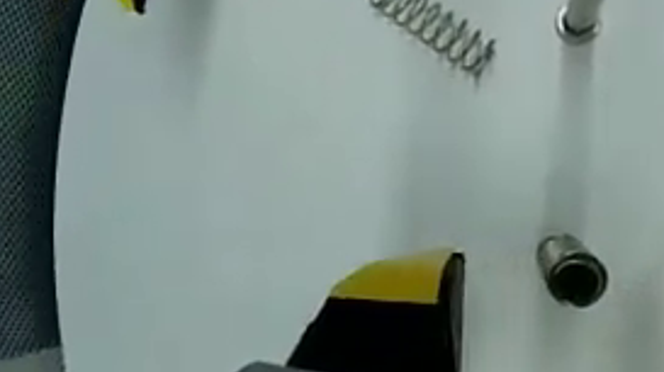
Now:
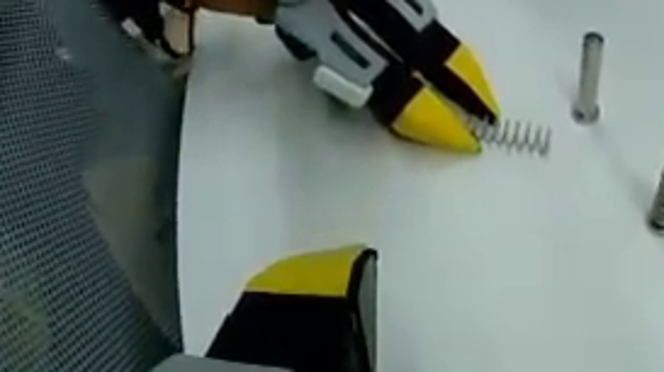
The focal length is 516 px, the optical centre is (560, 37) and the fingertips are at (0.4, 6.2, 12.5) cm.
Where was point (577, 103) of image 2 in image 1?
[567, 12]
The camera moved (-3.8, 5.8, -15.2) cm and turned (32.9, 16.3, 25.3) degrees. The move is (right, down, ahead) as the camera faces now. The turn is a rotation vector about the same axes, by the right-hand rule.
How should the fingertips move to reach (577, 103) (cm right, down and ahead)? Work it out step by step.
Same point in image 1: (567, 12)
Lens distortion: small
Corrected for the turn = (567, 12) rotated by (-32.9, -16.3, -25.3) degrees = (469, 370)
Parallax in y = 370 − 103 = 267 px
Pixels from centre = 370 − 37 = 333 px
Depth = (focal length × move down − pixels from centre × move ahead) ÷ parallax = (516 × 5.8 − 333 × (-15.2)) ÷ 267 = (2992.8 − (-5061.6)) ÷ 267 = 8054.4 ÷ 267 = 30.2 cm
Right of the camera = (x − centre x) × depth ÷ focal length = (577 − 560) × 30.2 ÷ 516 = 1.0 cm
Down from the camera = (y − centre y) × depth ÷ focal length = (103 − 37) × 30.2 ÷ 516 = 3.9 cm
From the fingertips = (right, down, depth) − fingertips = (1.0, 3.9, 30.2) − (0.4, 6.2, 12.5) = (0.6, -2.3, 17.7) cm
If I closed now, would that point be between the fingertips? no
